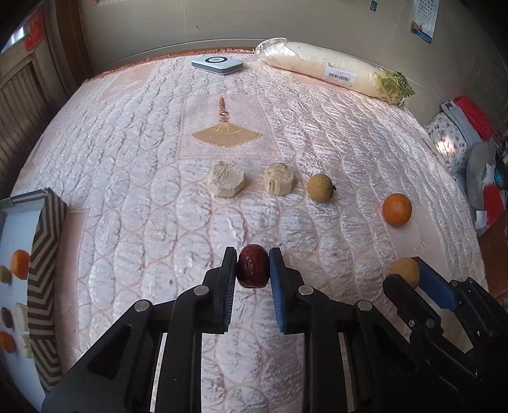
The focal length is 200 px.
need width of the pale rough chunk located at (226, 179) -> 0.030 meters
Along the viewing direction, how far away is the dark red date-like fruit located at (253, 266)? -> That's 0.110 meters.
Pick the farther one: the tan round fruit located at (406, 267) or the orange located at (397, 208). -> Farther: the orange
